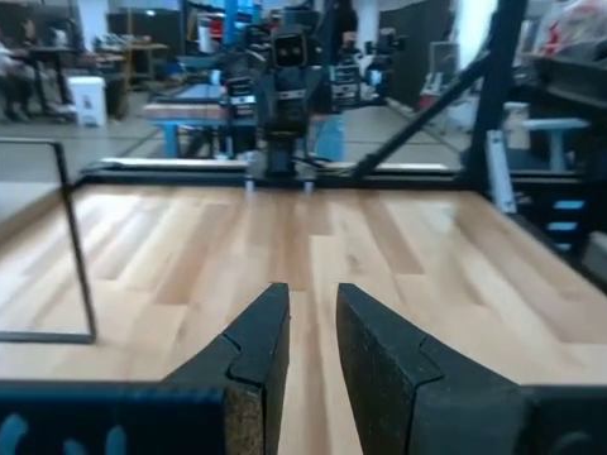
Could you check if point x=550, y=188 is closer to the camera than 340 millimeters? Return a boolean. False
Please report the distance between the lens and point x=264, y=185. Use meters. ~0.755 meters.
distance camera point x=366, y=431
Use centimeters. ~8.2 centimeters.
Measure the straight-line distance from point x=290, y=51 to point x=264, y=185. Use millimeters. ~263 millimeters.
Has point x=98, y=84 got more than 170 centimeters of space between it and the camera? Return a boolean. True
